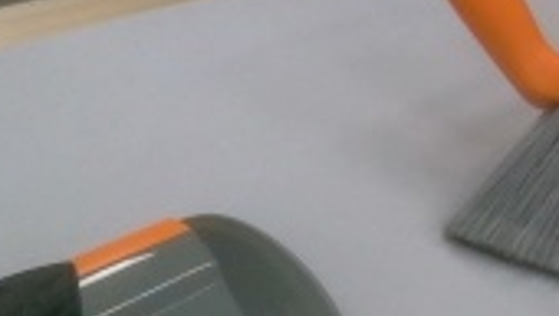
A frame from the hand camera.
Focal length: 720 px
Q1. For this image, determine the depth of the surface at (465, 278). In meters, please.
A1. 0.25

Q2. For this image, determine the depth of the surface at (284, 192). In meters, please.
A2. 0.29

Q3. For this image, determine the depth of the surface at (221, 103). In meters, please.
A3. 0.34

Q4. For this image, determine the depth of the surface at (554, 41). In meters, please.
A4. 0.42

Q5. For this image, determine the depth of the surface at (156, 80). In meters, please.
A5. 0.36

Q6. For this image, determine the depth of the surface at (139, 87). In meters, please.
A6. 0.36

